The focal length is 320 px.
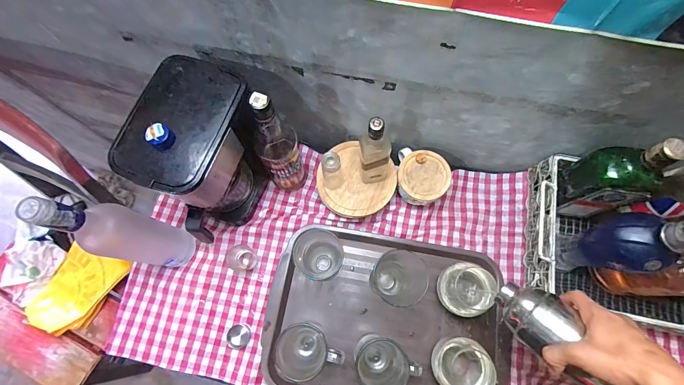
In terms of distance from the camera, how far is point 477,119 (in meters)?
0.53

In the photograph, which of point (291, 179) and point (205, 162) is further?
point (291, 179)

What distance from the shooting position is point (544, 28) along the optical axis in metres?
0.35

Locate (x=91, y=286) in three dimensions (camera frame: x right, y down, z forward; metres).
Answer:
(-0.639, 0.240, 0.817)

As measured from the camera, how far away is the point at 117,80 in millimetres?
642

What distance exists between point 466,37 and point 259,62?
30.2 cm

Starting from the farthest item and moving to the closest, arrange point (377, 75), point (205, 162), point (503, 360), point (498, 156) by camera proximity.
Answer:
point (498, 156)
point (503, 360)
point (377, 75)
point (205, 162)

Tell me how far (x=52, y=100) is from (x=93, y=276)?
1.571 ft

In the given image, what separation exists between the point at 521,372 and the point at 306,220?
1.508 feet

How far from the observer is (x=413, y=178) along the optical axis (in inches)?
23.82

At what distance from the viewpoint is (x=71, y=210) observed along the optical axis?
1.184ft

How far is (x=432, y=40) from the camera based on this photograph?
395 mm

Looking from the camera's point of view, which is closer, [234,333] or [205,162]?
[205,162]

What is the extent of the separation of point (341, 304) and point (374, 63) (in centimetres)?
42.5

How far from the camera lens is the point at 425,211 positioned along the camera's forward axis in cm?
65.2

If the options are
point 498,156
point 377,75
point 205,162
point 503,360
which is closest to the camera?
point 205,162

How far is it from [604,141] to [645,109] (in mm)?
82

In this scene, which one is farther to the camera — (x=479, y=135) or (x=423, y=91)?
(x=479, y=135)

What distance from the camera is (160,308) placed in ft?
1.96

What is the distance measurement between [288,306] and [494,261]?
399mm

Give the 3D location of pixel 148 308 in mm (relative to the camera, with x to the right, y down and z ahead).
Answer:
(-361, 217, 598)

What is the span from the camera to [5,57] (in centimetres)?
67.7

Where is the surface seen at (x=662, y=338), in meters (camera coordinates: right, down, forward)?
(0.545, 0.248, 0.543)
